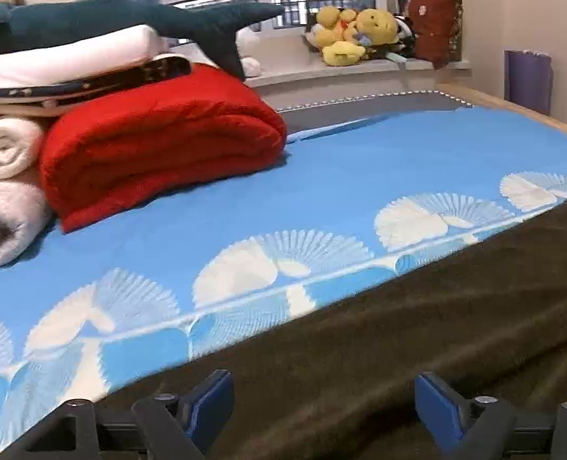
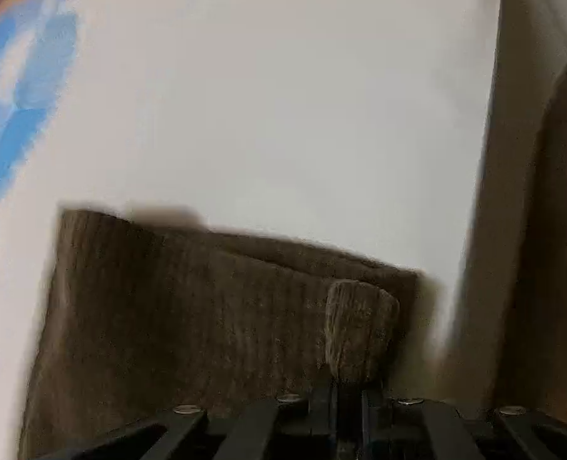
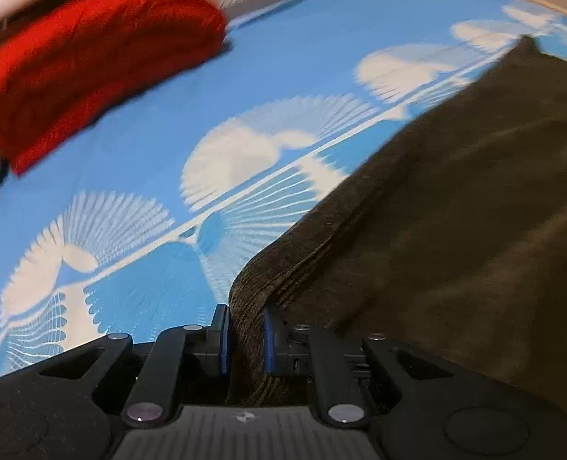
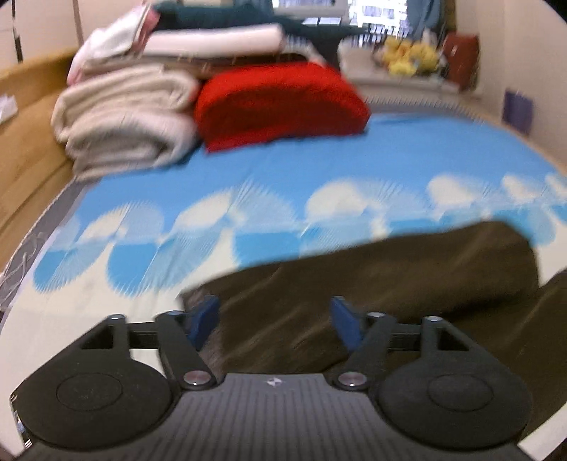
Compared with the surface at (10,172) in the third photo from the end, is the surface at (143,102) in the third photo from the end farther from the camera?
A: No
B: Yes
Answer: A
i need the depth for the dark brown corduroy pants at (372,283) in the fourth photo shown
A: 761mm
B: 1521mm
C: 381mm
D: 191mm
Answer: C
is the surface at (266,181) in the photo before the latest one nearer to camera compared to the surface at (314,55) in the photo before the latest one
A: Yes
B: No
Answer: A
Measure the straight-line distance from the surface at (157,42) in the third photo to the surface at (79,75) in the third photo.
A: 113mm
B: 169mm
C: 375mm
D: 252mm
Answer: B
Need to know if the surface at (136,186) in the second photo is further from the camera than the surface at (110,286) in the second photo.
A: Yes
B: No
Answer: A
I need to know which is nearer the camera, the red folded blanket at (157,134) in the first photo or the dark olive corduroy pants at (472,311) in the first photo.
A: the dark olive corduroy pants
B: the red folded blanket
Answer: A
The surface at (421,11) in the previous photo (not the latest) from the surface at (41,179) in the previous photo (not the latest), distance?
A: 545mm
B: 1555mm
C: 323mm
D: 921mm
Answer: D
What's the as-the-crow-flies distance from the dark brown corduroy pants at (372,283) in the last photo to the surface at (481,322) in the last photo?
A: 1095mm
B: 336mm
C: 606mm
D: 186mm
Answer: D
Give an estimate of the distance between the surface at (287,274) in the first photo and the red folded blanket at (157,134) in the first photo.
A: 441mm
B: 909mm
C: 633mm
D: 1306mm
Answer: A
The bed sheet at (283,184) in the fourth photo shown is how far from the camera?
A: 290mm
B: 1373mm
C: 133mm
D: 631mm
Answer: D
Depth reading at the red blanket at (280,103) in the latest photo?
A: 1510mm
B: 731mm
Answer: B
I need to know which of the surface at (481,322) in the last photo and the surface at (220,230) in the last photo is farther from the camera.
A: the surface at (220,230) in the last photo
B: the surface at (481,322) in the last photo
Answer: A
